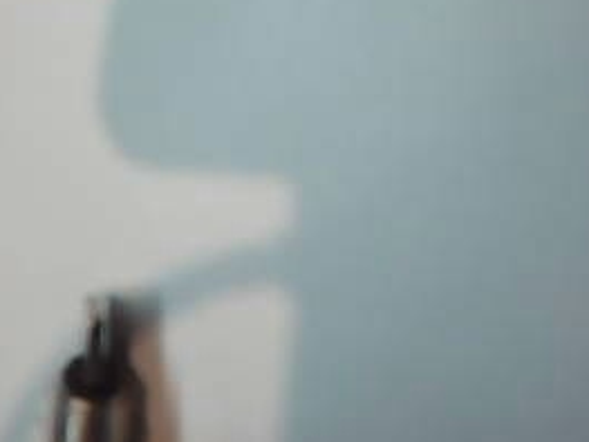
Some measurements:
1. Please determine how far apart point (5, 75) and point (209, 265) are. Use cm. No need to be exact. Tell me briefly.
Best guess: 3 centimetres.
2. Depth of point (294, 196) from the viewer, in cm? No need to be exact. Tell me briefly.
Depth: 9 centimetres.
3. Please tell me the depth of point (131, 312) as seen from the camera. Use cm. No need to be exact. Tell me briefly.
Roughly 10 centimetres from the viewpoint.
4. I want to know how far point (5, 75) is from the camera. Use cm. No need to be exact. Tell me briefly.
Somewhere near 10 centimetres.
